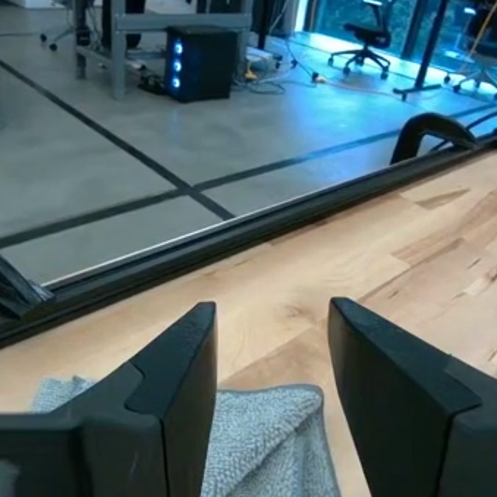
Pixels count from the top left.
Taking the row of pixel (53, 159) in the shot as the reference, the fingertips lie below it.
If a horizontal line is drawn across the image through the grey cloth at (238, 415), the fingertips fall above it.
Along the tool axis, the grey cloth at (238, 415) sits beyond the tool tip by 0.097m.
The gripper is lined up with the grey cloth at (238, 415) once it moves 0.005m left and 0.110m down.
